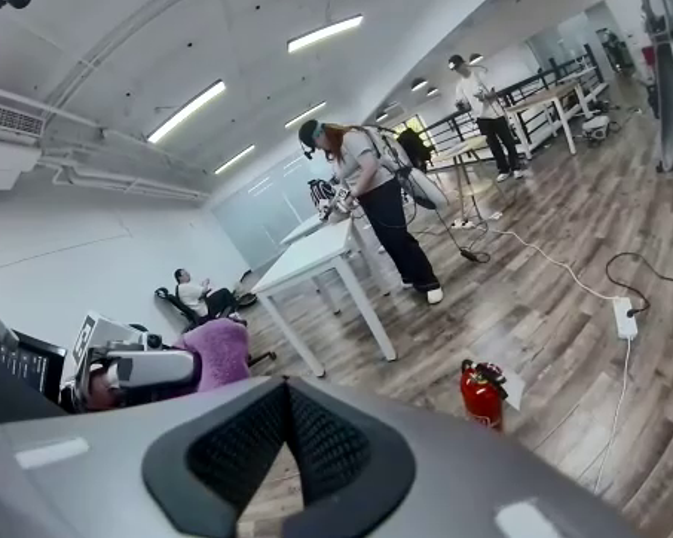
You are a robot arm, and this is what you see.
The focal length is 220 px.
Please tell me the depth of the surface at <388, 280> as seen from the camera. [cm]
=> The surface at <388, 280> sits about 212.3 centimetres away.
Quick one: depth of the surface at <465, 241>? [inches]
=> Around 77.3 inches.
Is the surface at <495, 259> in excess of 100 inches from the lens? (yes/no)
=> No
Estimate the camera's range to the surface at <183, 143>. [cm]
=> That's 364.3 centimetres.
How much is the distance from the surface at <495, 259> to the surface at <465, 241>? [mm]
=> Estimated: 461 millimetres.
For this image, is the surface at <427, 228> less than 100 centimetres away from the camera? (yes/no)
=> No
